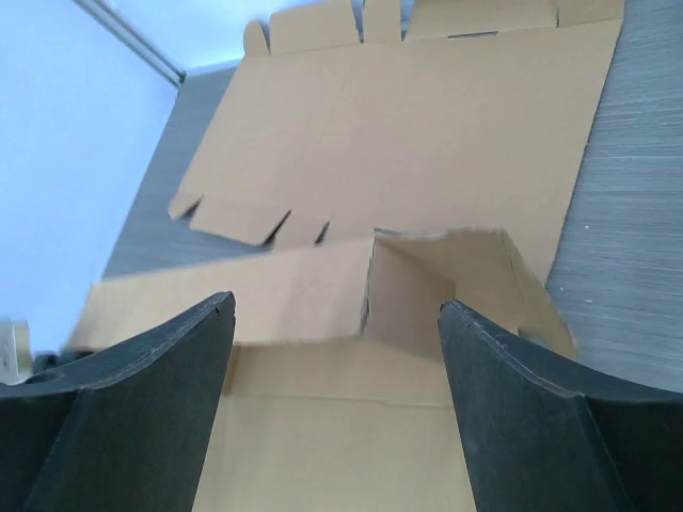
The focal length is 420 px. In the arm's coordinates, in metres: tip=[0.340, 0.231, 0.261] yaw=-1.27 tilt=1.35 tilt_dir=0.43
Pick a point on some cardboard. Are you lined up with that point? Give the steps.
Cardboard: pixel (430, 128)
Going straight down, the gripper lands at: (418, 351)
Error right in the image ≈ -0.021 m (measured in the arm's xy plane; from this camera angle, the point appears right of the landing spot)
Error up in the image ≈ 0.276 m
Image right, in the arm's axes = (cos(yaw), sin(yaw)) = (cos(-1.27), sin(-1.27)) = (0.296, -0.955)
Image up, in the arm's axes = (-sin(yaw), cos(yaw)) = (0.955, 0.296)
Move = error right × image right + error up × image up = -0.021 × (0.296, -0.955) + 0.276 × (0.955, 0.296) = (0.257, 0.102) m
Goal = tip + move = (0.340, 0.231) + (0.257, 0.102) = (0.597, 0.333) m
Distance to move = √(0.257² + 0.102²) = 0.277 m
Lined up (within 0.02 m)? 0.277 ≥ 0.02, so no
